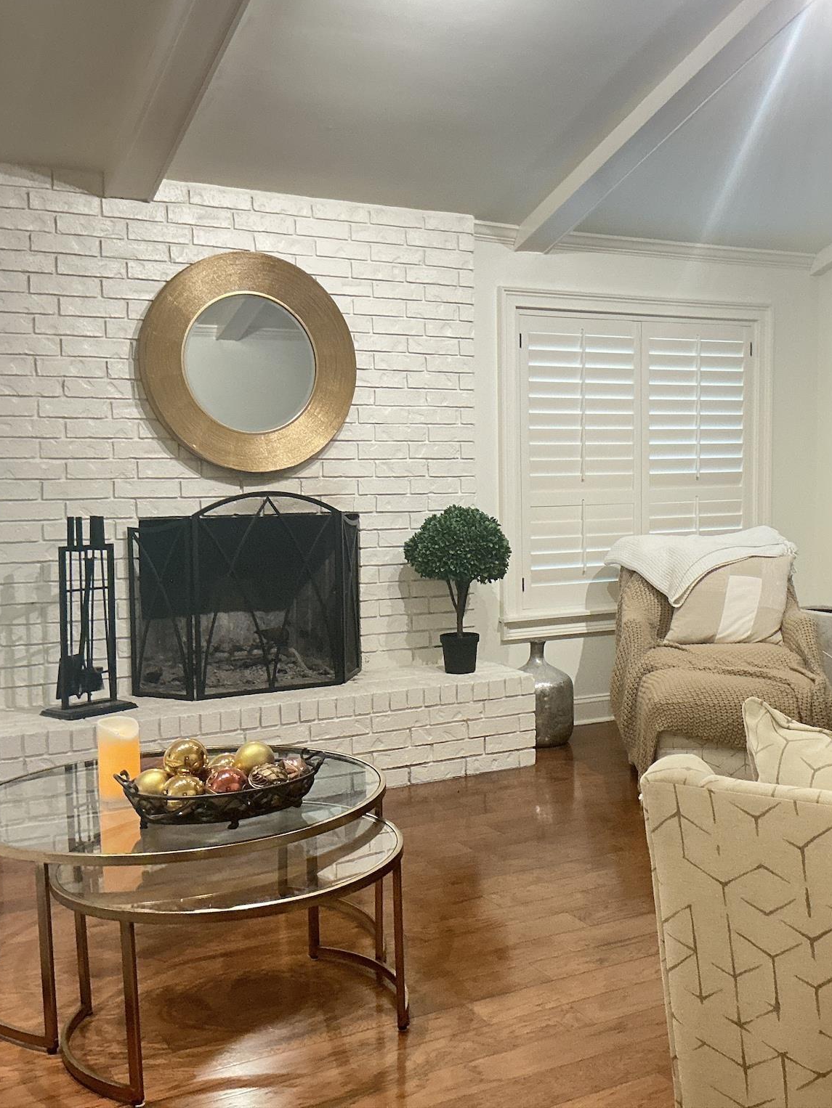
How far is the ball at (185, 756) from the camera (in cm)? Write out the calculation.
Endpoints: (162, 757), (206, 757)
True size ≈ 10.4 cm
Size in the image = 206 − 162 = 44 px
Focal length ≈ 1200 px
Distance = focal length × true size / size in the image = 1200 × 10.4 / 44 = 283.6 cm
